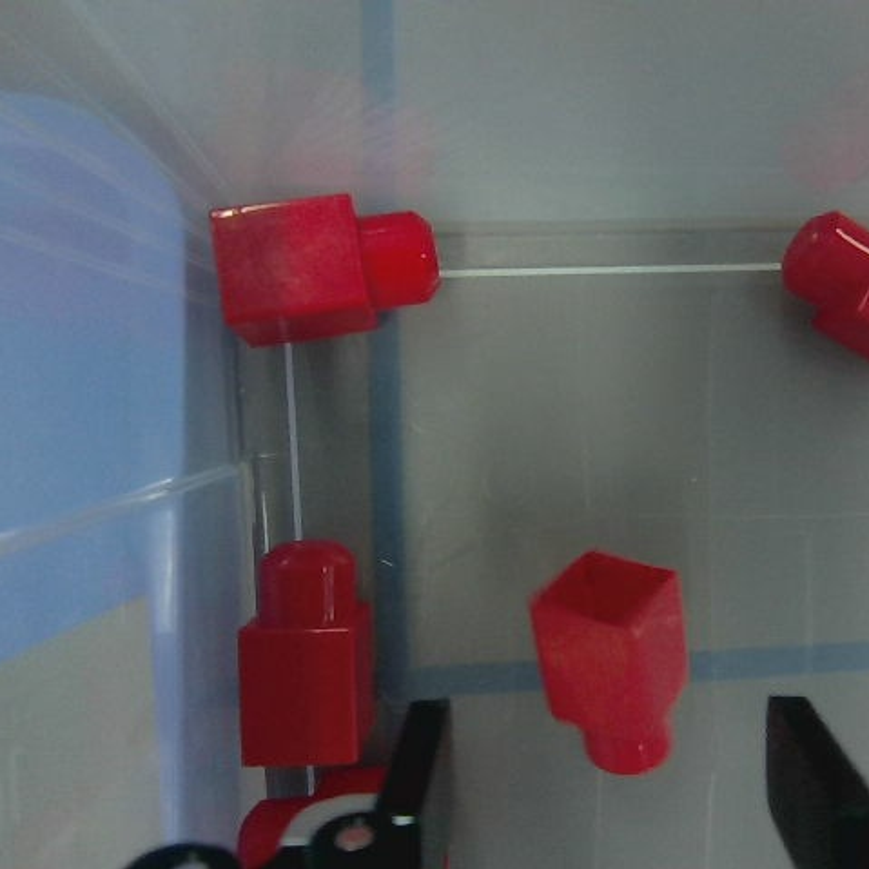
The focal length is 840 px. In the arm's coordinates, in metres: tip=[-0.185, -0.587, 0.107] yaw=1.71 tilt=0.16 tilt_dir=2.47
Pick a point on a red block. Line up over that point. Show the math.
Red block: at (608, 663)
Spot straight below the gripper: (562, 655)
Gap right in the image ≈ 0.011 m
Gap up in the image ≈ -0.002 m
Image right, in the arm's axes = (cos(yaw), sin(yaw)) = (cos(1.71), sin(1.71)) = (-0.139, 0.990)
Image up, in the arm's axes = (-sin(yaw), cos(yaw)) = (-0.990, -0.139)
Move = gap right × image right + gap up × image up = 0.011 × (-0.139, 0.990) + (-0.002) × (-0.990, -0.139) = (0.000, 0.011) m
Target = tip + move = (-0.185, -0.587) + (0.000, 0.011) = (-0.185, -0.576) m
Distance to move = √(0.000² + 0.011²) = 0.011 m
Already lined up (within 0.02 m)? 0.011 < 0.02, so yes
